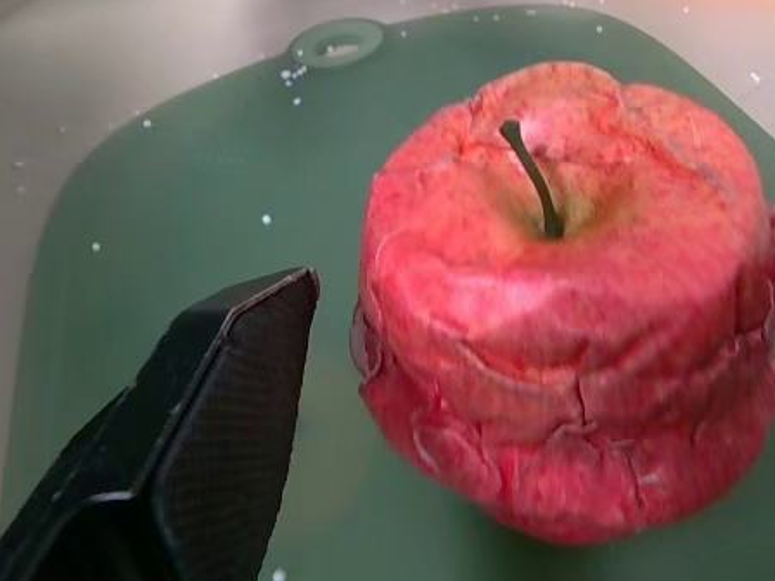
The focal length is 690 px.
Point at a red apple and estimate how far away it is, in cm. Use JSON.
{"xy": [570, 293], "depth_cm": 8.7}
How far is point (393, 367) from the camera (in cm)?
10.3
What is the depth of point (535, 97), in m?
0.113
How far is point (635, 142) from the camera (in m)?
0.103
